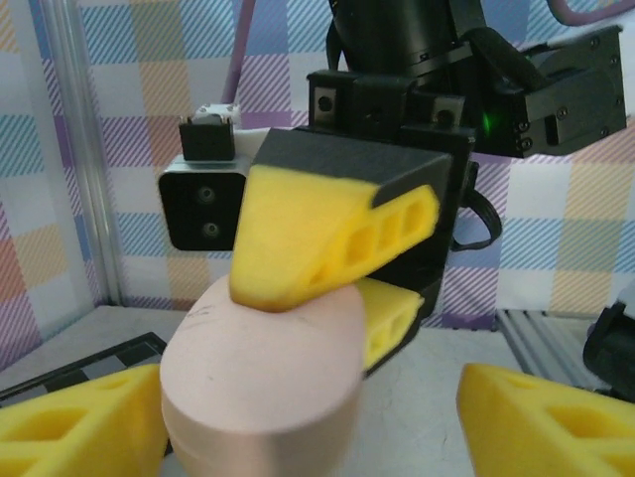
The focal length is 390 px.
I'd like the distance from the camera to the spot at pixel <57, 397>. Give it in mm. Looks like 71 millimeters.
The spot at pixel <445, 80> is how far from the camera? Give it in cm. It's roughly 21.2 centimeters from the lens.
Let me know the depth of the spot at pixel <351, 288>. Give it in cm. Estimated at 10.0 centimeters.
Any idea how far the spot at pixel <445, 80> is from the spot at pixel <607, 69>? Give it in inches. Just about 3.2 inches.
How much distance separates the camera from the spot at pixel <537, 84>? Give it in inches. It's 7.5 inches away.
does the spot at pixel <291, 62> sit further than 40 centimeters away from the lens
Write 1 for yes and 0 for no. 1
